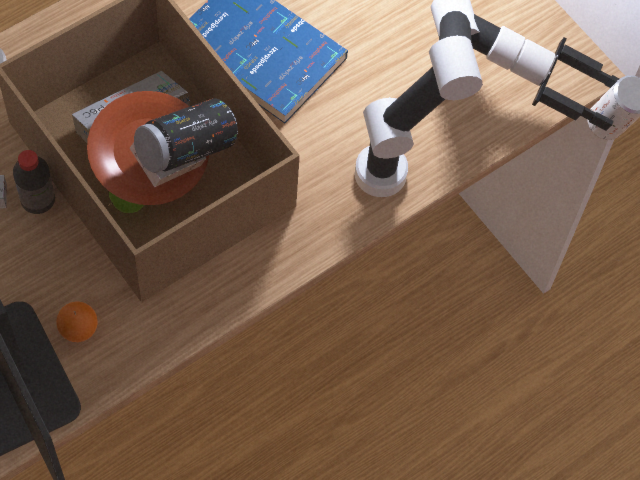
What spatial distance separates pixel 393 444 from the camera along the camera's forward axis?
327.2cm

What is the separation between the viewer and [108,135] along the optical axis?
2.468 m

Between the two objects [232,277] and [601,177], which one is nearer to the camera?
[232,277]

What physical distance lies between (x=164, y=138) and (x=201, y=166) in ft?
0.478

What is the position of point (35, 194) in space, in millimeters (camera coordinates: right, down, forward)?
(-449, -72, 2441)

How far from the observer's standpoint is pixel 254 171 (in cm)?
254.9

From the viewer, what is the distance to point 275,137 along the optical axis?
2.404 m

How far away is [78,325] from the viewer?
2.358m

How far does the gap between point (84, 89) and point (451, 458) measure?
118.2cm

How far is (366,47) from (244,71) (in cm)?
22.2

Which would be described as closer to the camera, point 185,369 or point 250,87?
point 250,87

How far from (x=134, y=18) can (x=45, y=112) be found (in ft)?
0.714

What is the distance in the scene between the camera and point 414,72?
8.705ft

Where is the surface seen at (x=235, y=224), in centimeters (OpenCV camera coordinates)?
(-13.3, -2.4, 242.9)

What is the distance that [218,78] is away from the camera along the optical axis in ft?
8.163

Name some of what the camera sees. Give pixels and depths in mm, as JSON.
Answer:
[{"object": "book", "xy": [270, 51], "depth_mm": 2628}, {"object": "can", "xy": [618, 107], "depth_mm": 2458}]

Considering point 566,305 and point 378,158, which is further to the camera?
point 566,305

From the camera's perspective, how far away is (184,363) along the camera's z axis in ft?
7.893
